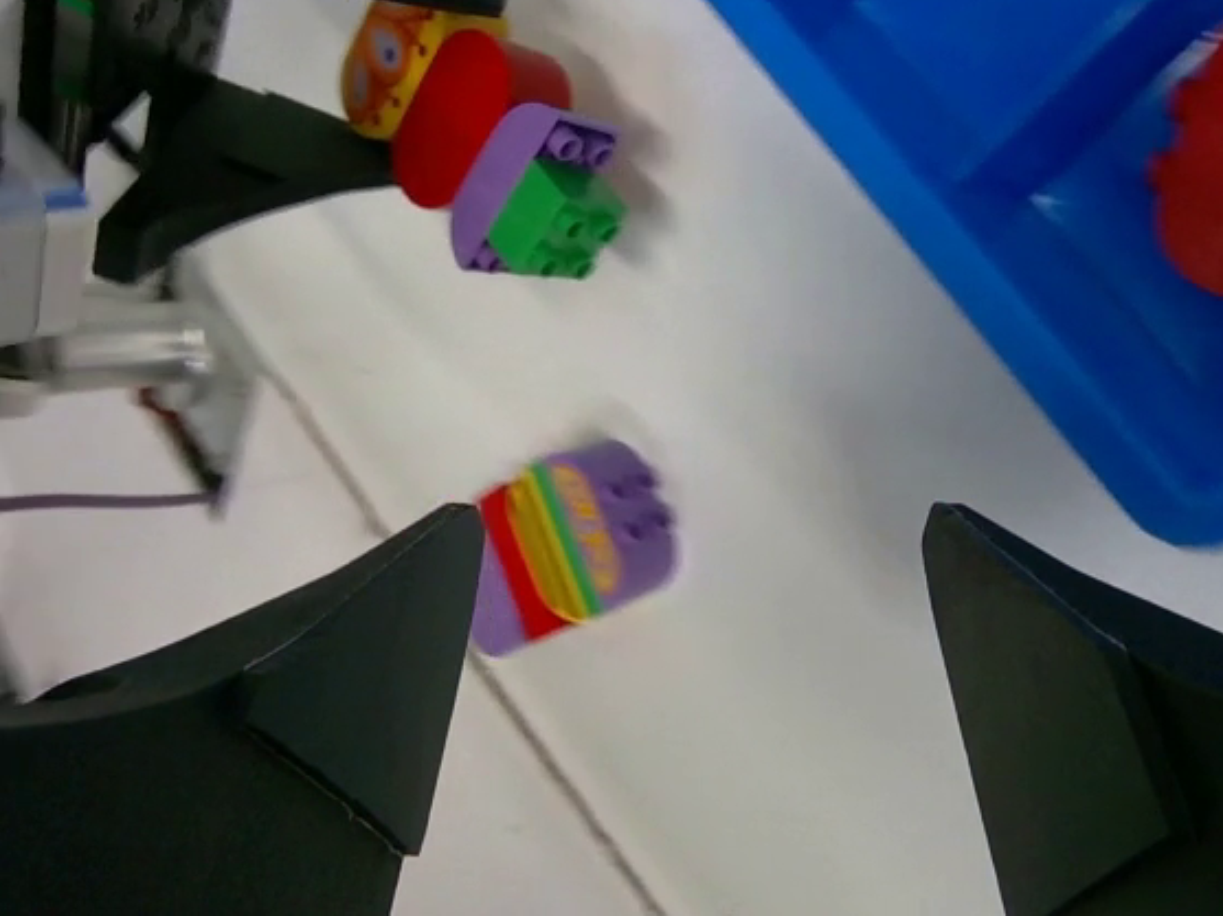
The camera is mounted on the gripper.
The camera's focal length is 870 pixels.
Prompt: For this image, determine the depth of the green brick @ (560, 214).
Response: 266 mm

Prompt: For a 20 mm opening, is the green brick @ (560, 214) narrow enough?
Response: no

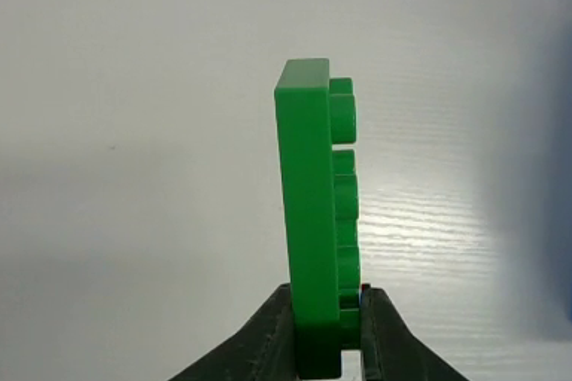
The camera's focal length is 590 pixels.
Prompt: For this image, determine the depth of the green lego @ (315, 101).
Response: 101 mm

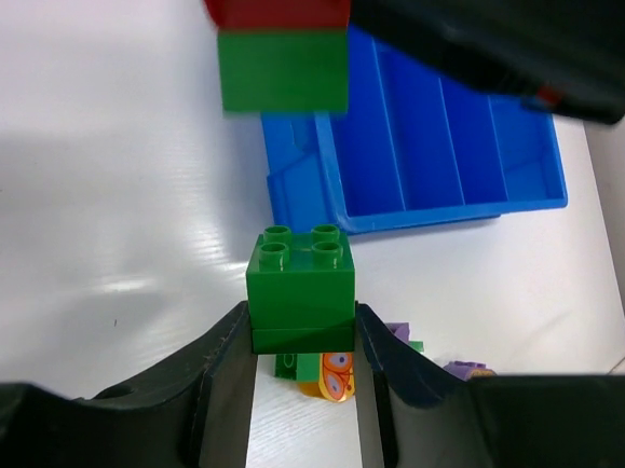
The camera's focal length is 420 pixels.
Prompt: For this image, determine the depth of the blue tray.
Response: 413 mm

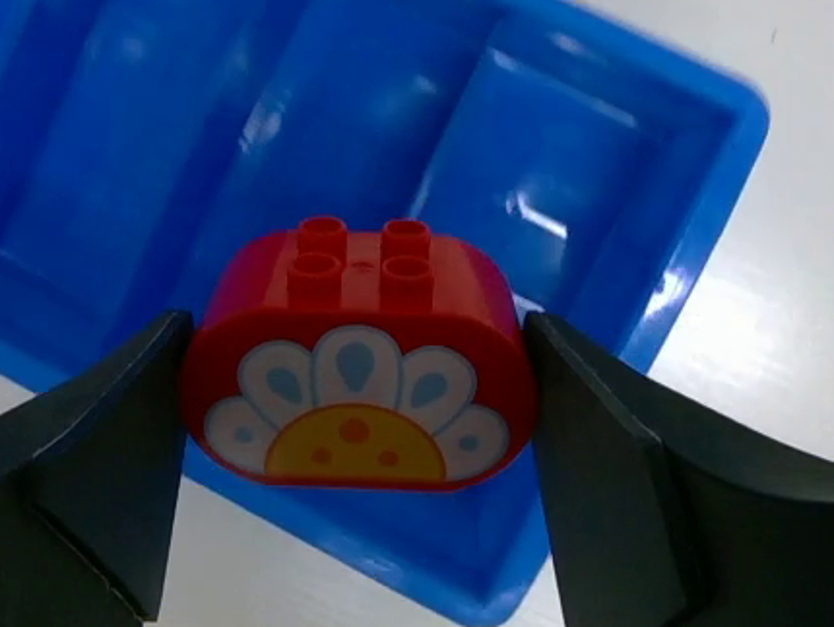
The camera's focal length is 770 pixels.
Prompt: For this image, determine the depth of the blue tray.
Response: 324 mm

